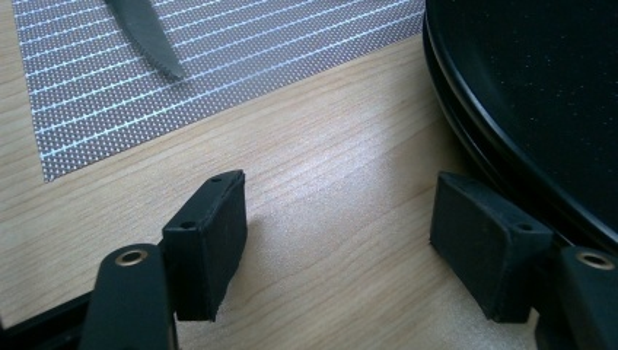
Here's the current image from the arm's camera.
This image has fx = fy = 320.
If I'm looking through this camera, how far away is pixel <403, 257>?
Approximately 4.0 inches.
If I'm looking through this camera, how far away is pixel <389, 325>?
Approximately 3.6 inches.
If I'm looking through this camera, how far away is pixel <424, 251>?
Approximately 4.1 inches.
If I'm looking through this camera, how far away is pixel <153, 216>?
Approximately 4.3 inches.
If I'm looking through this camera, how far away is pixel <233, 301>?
Approximately 3.8 inches.
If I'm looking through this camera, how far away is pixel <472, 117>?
Approximately 3.3 inches.
